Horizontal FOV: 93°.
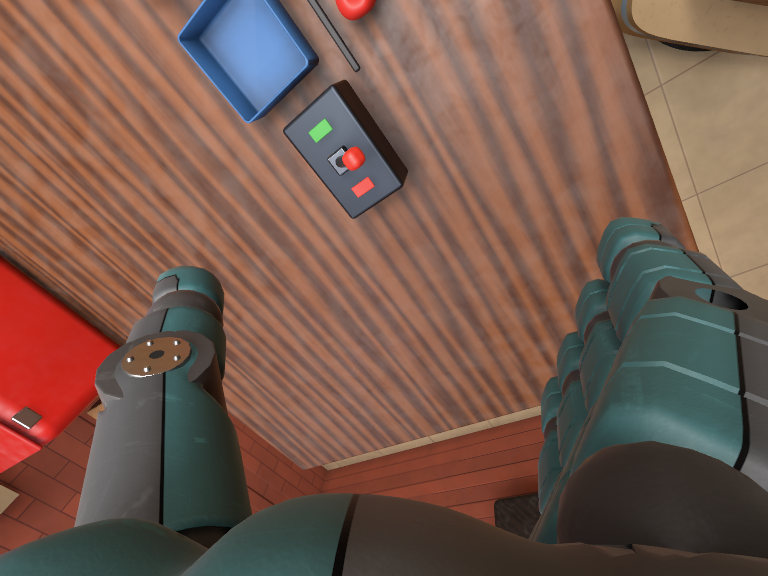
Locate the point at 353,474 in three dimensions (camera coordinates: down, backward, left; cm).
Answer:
(128.8, -252.7, 21.1)

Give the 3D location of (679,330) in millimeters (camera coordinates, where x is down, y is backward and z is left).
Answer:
(8, -68, -55)

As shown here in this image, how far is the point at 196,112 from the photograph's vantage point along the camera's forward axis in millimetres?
579

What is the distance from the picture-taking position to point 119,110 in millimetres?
598

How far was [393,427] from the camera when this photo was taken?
969 mm

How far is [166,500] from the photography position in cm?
7.3

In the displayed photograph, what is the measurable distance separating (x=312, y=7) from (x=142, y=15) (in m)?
0.252

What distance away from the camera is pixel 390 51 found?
490 millimetres

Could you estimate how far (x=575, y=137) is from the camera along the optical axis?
20.14 inches

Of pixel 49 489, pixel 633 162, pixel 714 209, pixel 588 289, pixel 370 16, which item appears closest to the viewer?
pixel 588 289

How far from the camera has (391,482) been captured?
2.274m

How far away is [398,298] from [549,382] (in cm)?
53.8

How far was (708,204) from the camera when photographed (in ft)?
4.111

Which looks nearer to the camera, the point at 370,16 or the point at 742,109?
the point at 370,16

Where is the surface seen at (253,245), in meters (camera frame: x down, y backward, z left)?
(-0.082, -0.708, 0.253)

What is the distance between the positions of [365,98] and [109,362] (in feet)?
1.692

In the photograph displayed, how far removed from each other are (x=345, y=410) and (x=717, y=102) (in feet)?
4.617

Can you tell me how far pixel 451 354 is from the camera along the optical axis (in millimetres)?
785

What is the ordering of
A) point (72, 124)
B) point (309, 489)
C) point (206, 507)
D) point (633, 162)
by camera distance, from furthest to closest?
point (309, 489)
point (72, 124)
point (633, 162)
point (206, 507)

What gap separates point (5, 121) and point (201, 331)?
33.46 inches

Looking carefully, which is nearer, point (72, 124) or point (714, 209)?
point (72, 124)

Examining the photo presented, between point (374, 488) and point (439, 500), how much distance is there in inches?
20.03

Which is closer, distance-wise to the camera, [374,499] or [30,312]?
[374,499]
